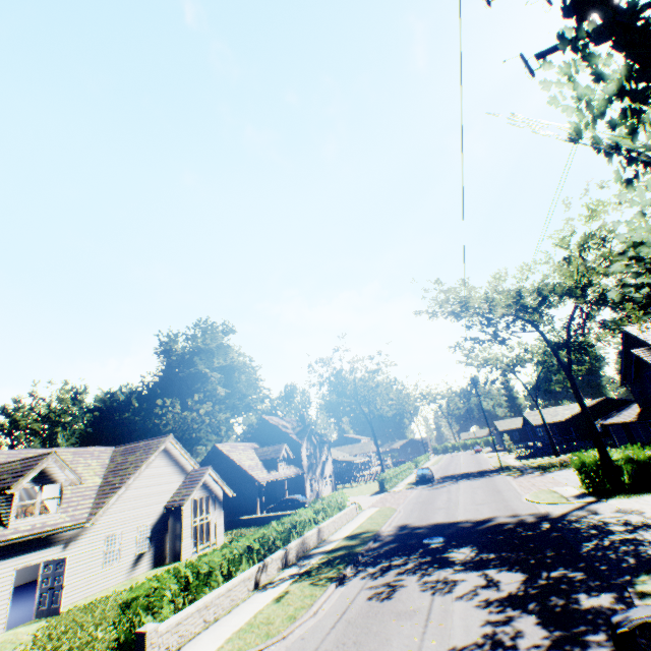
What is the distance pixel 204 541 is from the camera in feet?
82.6

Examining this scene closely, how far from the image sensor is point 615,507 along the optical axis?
663 inches

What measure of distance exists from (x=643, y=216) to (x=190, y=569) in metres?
16.8

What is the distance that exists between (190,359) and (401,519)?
55176mm

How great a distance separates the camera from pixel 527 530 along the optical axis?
1539 cm

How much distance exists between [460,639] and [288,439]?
36.9 meters

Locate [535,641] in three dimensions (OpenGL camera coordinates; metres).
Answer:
(4.83, -7.26, -7.48)

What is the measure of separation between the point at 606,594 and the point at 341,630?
735 cm

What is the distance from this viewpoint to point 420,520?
21016mm

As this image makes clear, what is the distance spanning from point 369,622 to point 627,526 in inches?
477

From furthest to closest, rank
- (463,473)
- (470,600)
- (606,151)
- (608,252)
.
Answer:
(463,473)
(608,252)
(470,600)
(606,151)

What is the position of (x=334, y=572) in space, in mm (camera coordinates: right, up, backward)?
(367, -10479, -13828)

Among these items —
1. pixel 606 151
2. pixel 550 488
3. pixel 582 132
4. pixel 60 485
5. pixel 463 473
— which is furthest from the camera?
pixel 463 473

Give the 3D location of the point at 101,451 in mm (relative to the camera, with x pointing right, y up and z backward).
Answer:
(-16247, -9100, -23578)

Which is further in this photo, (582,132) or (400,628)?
(400,628)

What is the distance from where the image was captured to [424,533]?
17797mm

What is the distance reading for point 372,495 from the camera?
35938mm

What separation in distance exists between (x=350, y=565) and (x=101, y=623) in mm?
10049

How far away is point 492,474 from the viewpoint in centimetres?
3741

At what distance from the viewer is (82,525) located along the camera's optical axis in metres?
16.7

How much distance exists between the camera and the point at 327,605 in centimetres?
1108

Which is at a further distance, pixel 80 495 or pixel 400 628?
pixel 80 495
